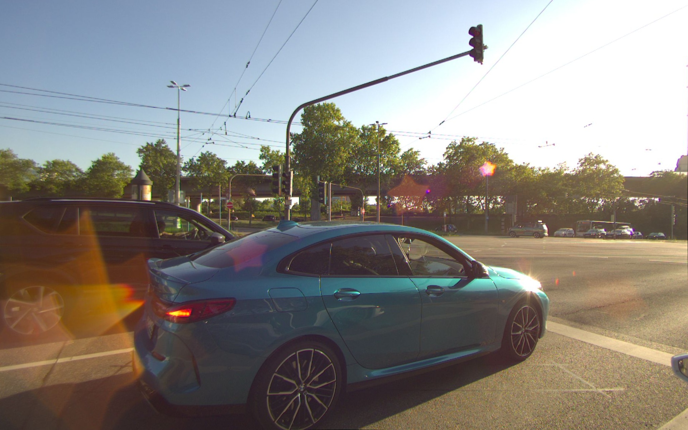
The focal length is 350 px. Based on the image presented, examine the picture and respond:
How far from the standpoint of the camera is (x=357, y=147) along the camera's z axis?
53.8 m

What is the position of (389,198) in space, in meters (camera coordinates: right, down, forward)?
(9.62, -4.14, 78.54)

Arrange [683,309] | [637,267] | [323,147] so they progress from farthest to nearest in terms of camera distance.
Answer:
1. [323,147]
2. [637,267]
3. [683,309]

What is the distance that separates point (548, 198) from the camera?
7012 cm

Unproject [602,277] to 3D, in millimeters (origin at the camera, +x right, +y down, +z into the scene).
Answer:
(6834, 1527, 9419)

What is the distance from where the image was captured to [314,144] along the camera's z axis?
45842mm

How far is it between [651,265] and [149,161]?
73.2m

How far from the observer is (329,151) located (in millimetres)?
46515

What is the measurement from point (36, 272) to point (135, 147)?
2820 inches

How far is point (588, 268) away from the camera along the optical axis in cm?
1136

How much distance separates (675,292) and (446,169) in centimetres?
6910

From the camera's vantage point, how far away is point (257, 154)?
2118 inches

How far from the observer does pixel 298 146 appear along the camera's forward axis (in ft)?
162

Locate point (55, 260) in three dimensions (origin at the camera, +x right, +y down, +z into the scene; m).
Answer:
(-3.42, 0.49, 4.15)

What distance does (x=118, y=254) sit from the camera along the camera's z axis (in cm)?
458

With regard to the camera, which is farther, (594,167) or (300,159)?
(594,167)

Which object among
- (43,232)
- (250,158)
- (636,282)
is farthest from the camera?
(250,158)

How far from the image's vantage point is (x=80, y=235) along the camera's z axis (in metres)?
4.43

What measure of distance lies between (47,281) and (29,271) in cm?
41

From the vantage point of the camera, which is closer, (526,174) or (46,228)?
(46,228)

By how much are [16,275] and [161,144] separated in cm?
7260

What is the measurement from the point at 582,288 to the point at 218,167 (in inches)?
3000

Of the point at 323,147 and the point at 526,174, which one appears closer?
the point at 323,147
